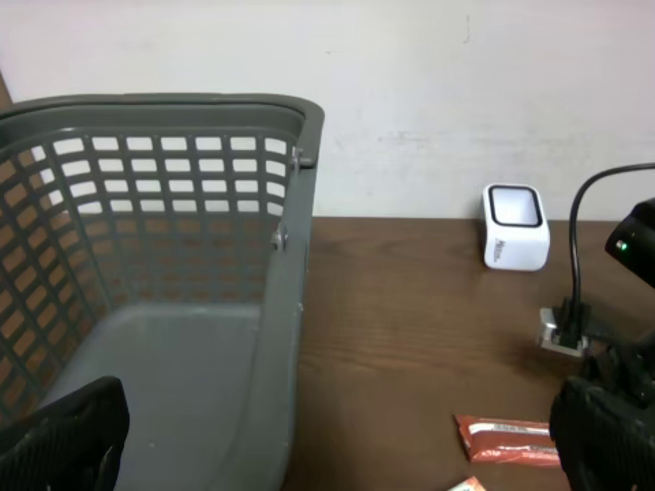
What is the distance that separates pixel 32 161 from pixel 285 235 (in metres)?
0.315

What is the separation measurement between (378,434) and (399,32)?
518 mm

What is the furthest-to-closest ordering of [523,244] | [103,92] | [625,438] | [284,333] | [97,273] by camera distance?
[103,92], [523,244], [97,273], [284,333], [625,438]

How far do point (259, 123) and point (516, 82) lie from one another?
434 mm

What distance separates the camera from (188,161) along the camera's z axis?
441 millimetres

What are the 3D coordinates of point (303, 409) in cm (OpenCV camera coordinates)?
(-2.4, 16.9, 45.6)

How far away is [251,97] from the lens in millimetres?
400

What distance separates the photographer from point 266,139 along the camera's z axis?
0.406 metres

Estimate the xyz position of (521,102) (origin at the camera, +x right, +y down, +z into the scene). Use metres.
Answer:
(0.291, -0.213, 0.655)

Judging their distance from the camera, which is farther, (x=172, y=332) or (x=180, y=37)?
(x=180, y=37)

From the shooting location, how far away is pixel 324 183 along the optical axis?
75.2cm

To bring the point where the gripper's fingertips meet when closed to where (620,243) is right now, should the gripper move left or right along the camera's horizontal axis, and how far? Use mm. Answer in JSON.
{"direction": "right", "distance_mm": 254}

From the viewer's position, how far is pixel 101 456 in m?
0.089

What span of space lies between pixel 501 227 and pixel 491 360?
20.7cm

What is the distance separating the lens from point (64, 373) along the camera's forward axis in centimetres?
46.1

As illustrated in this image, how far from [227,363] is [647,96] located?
69.3 cm

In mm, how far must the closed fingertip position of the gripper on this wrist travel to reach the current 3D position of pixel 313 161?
212

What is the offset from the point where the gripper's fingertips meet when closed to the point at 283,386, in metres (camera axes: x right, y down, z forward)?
(-0.015, 0.014, 0.054)

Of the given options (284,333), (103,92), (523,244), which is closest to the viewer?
(284,333)

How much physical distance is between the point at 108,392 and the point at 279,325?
89 mm

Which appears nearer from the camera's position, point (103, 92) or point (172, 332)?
point (172, 332)

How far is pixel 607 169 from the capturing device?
2.119 feet

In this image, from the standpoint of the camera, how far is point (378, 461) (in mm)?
407

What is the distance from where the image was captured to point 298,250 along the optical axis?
21.8cm

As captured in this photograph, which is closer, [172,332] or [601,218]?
[172,332]

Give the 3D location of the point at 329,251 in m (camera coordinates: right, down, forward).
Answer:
(0.004, 0.010, 0.694)

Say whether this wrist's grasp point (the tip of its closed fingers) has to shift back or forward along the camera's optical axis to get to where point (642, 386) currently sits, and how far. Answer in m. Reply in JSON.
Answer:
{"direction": "forward", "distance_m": 0.239}
